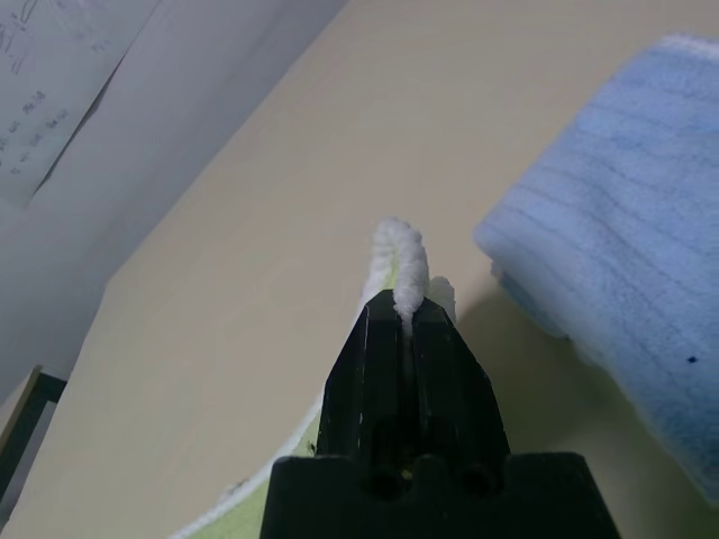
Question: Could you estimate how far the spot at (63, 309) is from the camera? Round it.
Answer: Around 146 cm

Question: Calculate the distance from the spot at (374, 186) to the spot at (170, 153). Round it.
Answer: Around 104 cm

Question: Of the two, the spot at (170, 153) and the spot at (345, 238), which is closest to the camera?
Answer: The spot at (345, 238)

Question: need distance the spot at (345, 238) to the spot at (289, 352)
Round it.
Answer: Around 10 cm

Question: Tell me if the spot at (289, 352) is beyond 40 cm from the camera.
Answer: No

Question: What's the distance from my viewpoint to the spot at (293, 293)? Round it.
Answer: Around 38 cm

